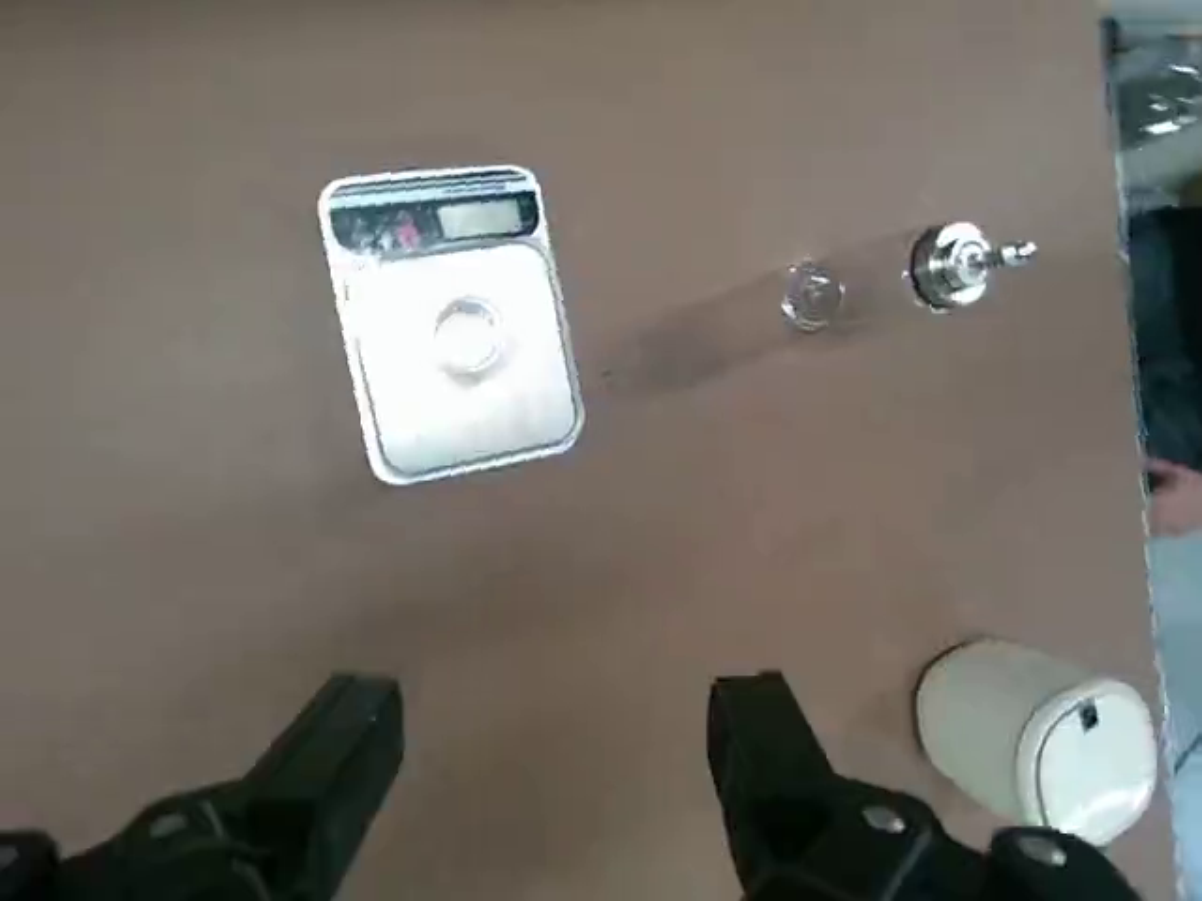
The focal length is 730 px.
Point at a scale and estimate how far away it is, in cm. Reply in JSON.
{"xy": [447, 299], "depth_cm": 48.7}
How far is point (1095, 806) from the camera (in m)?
0.565
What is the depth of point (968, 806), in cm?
70.9
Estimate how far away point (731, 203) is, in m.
0.576
